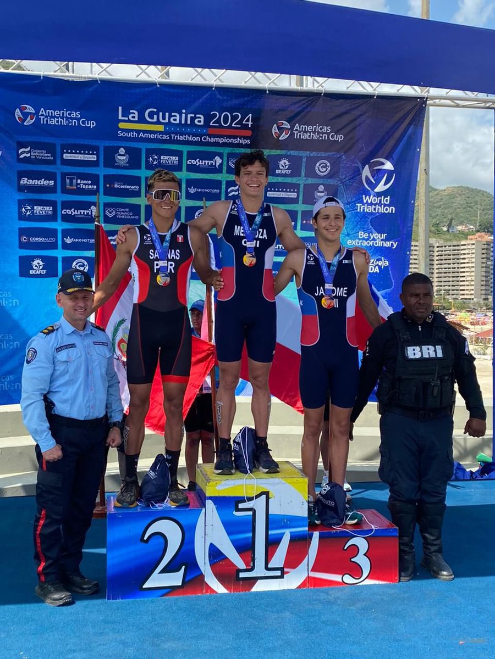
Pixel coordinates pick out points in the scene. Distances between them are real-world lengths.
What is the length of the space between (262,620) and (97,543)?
1636mm

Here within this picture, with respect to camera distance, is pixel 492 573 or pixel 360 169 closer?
pixel 492 573

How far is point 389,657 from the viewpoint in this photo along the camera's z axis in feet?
9.95

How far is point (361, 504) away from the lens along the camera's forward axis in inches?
219

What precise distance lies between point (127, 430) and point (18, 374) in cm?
206

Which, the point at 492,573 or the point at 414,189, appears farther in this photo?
the point at 414,189

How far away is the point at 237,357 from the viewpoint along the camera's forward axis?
4.31 meters

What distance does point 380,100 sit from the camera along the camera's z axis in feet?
20.6

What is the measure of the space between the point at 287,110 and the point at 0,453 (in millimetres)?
4450

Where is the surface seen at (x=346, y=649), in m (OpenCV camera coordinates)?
(0.46, 1.49, 3.10)

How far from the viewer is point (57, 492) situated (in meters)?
3.64

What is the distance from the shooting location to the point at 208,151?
609 centimetres

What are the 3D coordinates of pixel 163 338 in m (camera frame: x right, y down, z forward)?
(-0.52, 0.06, 4.16)

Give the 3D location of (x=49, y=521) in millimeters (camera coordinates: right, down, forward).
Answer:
(-1078, 1048, 3625)

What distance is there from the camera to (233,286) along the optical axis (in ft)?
14.1

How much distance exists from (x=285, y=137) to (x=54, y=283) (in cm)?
250

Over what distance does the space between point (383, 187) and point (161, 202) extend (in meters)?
2.85

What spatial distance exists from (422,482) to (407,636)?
3.45ft

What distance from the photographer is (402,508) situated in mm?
4086

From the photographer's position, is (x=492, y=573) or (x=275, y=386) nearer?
(x=492, y=573)

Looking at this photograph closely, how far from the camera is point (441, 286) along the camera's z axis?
56.0 metres
